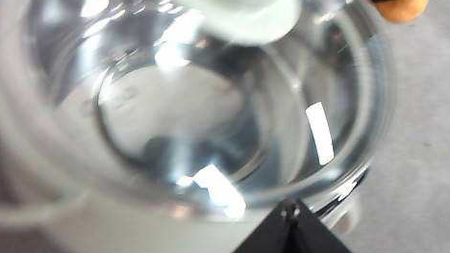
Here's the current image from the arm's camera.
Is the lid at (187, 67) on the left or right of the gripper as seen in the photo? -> Left, I think.
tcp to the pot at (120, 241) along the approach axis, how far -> 0.080 meters more.
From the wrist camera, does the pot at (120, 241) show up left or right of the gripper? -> Left for the pot at (120, 241).
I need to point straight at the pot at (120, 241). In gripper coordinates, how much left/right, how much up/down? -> Move 0.090 meters left and 0.067 meters down.
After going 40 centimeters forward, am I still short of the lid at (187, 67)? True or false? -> false
